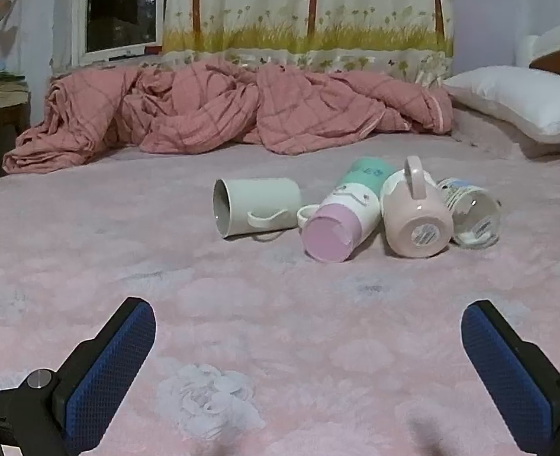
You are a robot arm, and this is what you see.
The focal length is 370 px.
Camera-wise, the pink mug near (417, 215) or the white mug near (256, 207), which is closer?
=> The pink mug is nearer the lens.
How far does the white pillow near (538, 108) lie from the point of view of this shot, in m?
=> It's roughly 0.781 m from the lens.
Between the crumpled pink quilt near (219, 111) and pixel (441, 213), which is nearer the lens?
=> Pixel (441, 213), I think.
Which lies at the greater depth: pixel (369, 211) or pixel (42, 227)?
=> Pixel (42, 227).
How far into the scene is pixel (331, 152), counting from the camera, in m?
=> Close to 1.034 m.
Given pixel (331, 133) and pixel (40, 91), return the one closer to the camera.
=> Pixel (331, 133), by the look of it.
